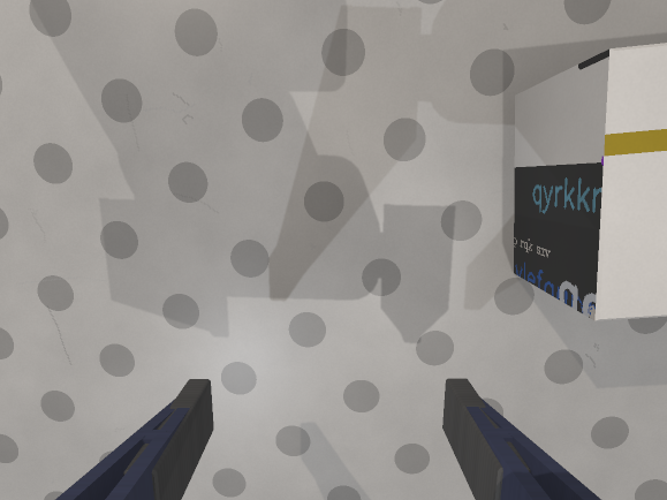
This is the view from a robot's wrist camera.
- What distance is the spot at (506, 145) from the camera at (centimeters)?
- roughly 14.9 centimeters
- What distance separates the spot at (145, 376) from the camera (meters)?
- roughly 0.176 meters
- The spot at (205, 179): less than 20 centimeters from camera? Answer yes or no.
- yes
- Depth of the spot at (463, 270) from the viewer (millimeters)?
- roughly 160 millimeters
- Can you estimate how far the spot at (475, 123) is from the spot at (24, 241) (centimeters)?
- roughly 19.9 centimeters
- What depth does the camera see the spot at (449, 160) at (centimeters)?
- roughly 15.1 centimeters
